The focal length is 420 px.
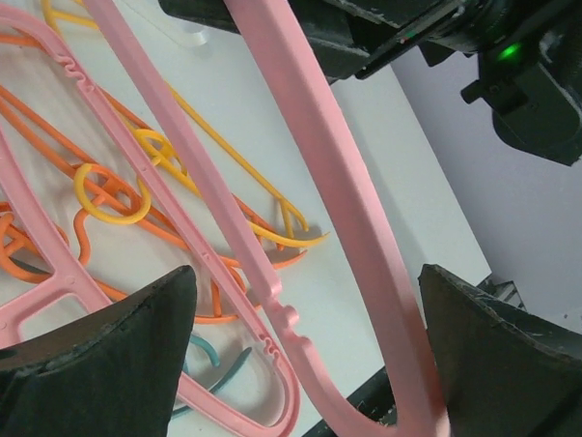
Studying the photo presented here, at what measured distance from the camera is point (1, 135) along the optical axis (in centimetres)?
29.3

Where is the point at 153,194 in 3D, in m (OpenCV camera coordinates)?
(-0.115, -0.020, 0.355)

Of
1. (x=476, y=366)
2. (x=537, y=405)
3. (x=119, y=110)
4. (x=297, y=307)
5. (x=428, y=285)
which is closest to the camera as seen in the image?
(x=537, y=405)

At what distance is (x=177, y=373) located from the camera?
0.129 m

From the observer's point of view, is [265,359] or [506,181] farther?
[506,181]

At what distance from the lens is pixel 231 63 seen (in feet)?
1.715

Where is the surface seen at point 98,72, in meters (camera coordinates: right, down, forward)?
(-0.180, -0.136, 0.399)

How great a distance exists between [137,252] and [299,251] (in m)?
0.181

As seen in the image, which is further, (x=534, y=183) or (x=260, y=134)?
(x=534, y=183)

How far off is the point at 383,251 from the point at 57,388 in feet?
0.245

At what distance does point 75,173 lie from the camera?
1.070ft

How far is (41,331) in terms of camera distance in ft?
0.951

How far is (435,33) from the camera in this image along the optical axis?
0.154 meters

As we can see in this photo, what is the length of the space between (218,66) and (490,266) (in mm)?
649

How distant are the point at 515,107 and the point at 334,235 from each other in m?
0.322

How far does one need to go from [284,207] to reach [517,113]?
0.296m

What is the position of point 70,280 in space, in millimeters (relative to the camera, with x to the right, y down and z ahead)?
(-147, 42, 284)

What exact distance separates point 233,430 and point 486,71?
312 millimetres

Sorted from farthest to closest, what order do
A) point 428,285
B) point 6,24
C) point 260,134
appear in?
point 260,134 → point 6,24 → point 428,285

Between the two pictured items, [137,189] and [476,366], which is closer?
[476,366]

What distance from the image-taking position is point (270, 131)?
52.0cm

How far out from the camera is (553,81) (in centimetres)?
20.0

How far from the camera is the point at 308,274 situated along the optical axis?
0.466 metres
